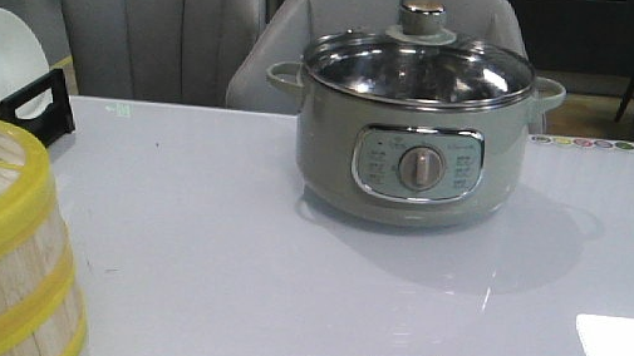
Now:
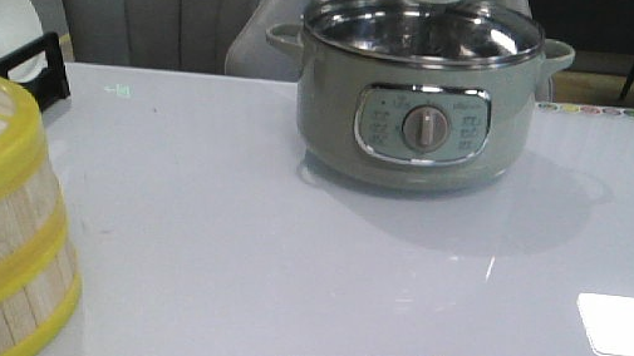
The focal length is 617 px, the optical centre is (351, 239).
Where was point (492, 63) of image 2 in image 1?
[485, 105]
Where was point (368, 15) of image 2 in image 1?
[365, 53]
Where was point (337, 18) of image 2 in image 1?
[335, 56]
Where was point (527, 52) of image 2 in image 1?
[520, 93]
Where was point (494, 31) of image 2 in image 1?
[486, 71]
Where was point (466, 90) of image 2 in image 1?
[460, 131]
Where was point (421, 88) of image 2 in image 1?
[416, 129]
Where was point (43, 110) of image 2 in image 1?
[48, 147]
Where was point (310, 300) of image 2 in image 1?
[310, 338]
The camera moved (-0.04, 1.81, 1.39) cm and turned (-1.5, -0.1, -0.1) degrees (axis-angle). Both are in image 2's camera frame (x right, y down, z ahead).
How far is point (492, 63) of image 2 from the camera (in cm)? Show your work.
Match in image 1: (485, 105)
Lens distortion: small
Corrected for the turn = (485, 105) rotated by (1.5, 0.1, 0.1) degrees = (487, 88)
Shift in y = 88 - 63 = 25 px
Pixels from centre = 88 - 239 = -151 px
Depth = (focal length * move down - pixels from centre * move ahead) / shift = (617 * 1.81 - (-151) * 1.39) / 25 = (1116.77 - (-209.89)) / 25 = 1326.66 / 25 = 53.1 cm
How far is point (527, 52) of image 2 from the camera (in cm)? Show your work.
Match in image 1: (520, 93)
Lens distortion: small
Corrected for the turn = (520, 93) rotated by (1.5, 0.1, 0.1) degrees = (523, 76)
Shift in y = 76 - 52 = 24 px
Pixels from centre = 76 - 239 = -163 px
Depth = (focal length * move down - pixels from centre * move ahead) / shift = (617 * 1.81 - (-163) * 1.39) / 24 = (1116.77 - (-226.57)) / 24 = 1343.34 / 24 = 56.0 cm
